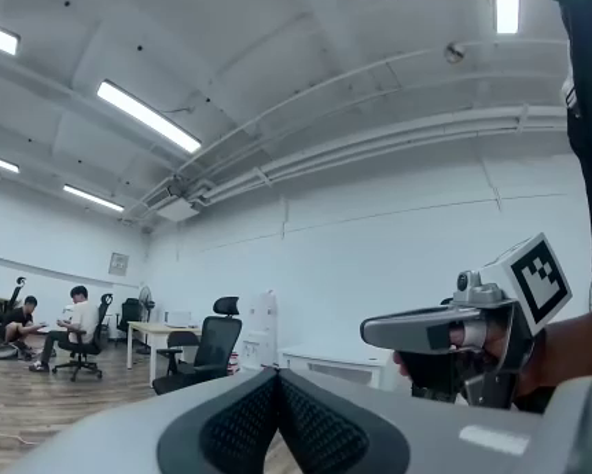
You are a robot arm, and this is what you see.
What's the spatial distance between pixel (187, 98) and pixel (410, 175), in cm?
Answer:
282.1 cm
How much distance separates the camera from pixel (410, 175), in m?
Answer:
2.221 m
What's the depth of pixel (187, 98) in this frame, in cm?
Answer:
227.5 cm
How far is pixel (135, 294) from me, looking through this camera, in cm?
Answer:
416.2 cm
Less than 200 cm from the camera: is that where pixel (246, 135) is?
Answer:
No
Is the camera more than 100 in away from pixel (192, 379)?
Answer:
No
